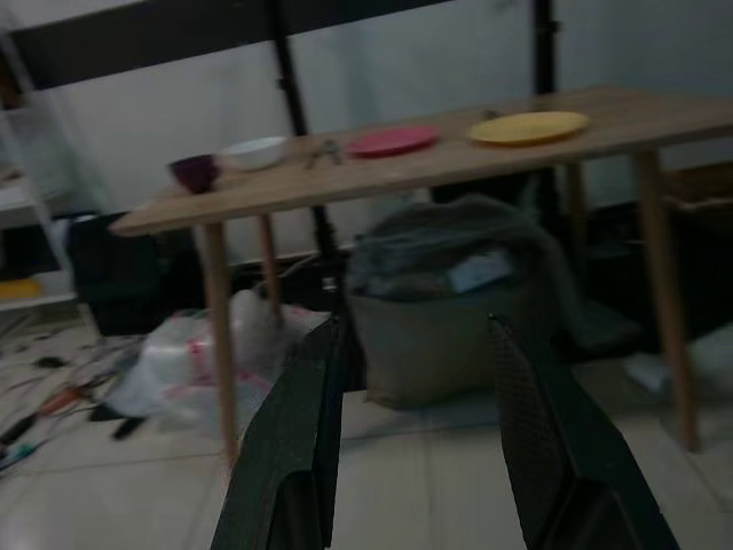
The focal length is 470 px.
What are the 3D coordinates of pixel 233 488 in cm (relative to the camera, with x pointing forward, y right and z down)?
(6.8, -1.9, 3.2)

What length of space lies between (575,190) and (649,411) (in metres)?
0.548

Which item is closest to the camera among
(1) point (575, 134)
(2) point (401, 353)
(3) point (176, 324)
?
(1) point (575, 134)

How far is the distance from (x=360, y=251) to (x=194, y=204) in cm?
42.2

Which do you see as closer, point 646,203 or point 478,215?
point 646,203

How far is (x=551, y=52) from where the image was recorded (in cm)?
137.9

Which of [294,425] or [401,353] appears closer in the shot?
[294,425]

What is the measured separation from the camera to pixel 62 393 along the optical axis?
4.833ft

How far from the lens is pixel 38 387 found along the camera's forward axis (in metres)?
1.528

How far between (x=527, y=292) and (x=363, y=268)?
36.9 cm

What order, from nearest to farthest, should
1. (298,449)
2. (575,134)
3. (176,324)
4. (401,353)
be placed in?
(298,449)
(575,134)
(401,353)
(176,324)

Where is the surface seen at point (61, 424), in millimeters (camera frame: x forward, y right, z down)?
(1342, -868, 453)

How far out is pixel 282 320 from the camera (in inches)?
57.09

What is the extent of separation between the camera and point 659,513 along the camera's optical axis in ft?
0.223

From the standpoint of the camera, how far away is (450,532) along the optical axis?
86.7cm

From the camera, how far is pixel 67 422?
1.348m

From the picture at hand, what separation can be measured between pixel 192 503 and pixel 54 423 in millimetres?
617

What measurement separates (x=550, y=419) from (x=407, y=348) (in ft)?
3.128

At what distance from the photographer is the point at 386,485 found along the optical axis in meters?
0.976

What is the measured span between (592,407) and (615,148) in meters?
0.763

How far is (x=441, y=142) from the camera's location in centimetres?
90.2

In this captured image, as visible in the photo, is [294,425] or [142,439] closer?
[294,425]

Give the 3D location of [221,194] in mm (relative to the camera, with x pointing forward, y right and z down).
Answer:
(867, -262, -136)
